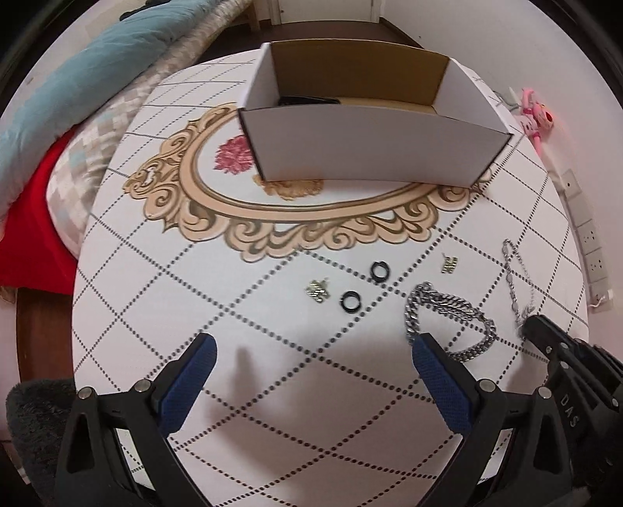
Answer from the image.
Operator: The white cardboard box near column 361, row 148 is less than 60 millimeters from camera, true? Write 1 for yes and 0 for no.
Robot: 0
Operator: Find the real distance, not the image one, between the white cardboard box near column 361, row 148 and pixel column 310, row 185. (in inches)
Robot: Estimated: 1.9 inches.
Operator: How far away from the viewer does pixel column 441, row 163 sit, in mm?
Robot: Somewhere near 143 millimeters.
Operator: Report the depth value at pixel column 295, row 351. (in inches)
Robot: Approximately 5.4 inches.
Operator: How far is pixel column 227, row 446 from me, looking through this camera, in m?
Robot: I'd estimate 0.118 meters.
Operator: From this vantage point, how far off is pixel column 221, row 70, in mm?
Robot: Its depth is about 242 millimeters.
